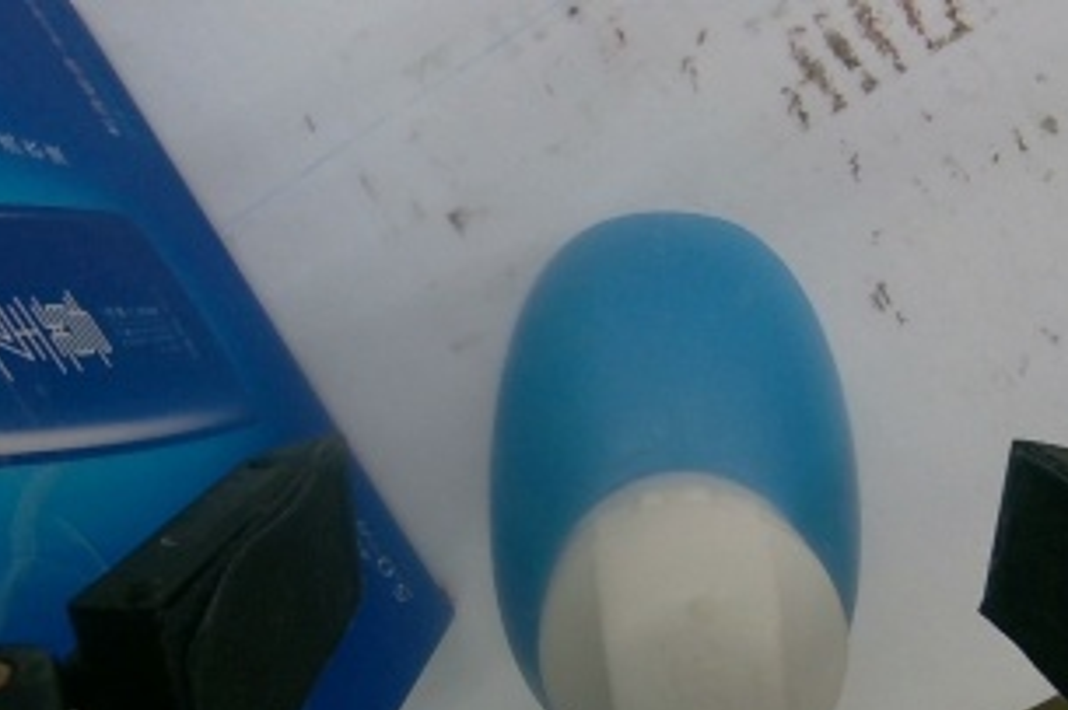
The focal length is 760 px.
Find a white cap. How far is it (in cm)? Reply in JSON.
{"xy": [695, 645], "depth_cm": 7.3}
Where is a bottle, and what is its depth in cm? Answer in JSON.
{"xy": [677, 351], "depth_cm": 9.5}
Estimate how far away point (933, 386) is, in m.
0.261
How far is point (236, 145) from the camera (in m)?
0.254
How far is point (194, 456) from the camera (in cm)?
18.6
